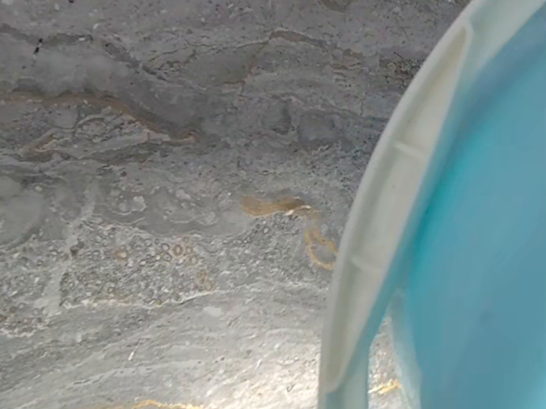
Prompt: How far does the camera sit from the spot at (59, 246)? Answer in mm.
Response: 238 mm

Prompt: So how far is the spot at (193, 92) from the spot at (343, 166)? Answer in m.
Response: 0.06 m

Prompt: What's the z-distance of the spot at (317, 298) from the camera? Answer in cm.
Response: 23 cm

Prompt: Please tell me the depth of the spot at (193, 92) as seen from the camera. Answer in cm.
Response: 23 cm

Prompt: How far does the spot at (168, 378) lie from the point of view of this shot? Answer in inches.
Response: 9 in

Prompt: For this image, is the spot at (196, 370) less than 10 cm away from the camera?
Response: nope

